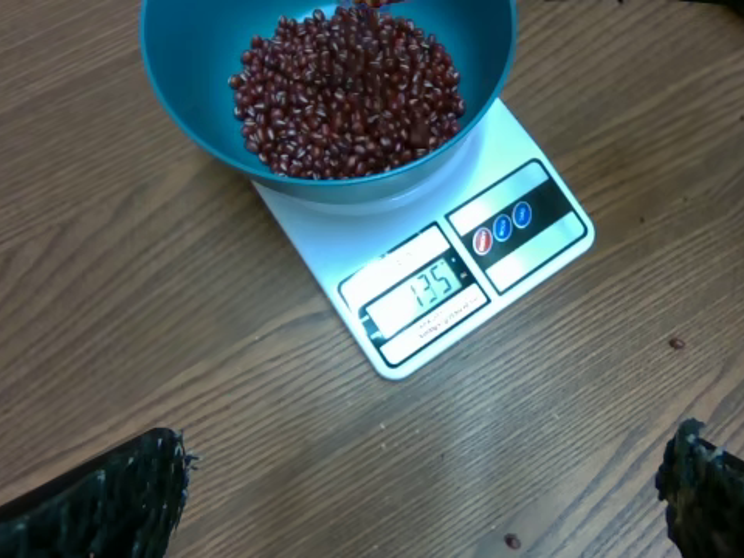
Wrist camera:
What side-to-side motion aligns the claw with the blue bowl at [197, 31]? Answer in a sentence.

Laterally, the blue bowl at [197, 31] lies away from the gripper tips by 116 mm left.

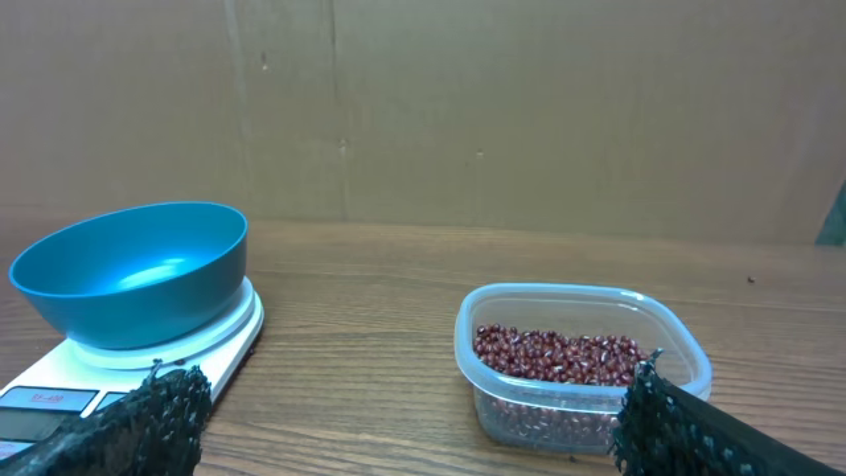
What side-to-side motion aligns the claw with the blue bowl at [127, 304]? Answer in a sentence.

Laterally, the blue bowl at [127, 304] lies away from the gripper tips by 200 mm left.

